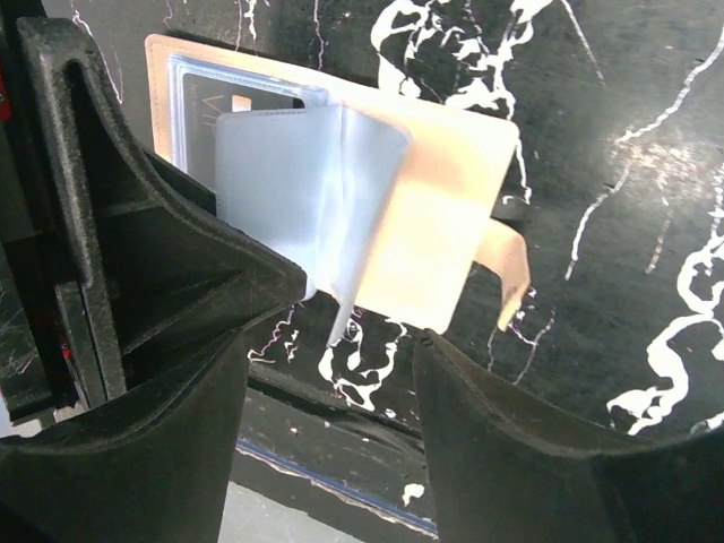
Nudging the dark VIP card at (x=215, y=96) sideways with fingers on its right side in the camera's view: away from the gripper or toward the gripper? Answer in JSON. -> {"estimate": "away from the gripper"}
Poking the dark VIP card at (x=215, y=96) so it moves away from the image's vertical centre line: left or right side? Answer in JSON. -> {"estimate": "right"}
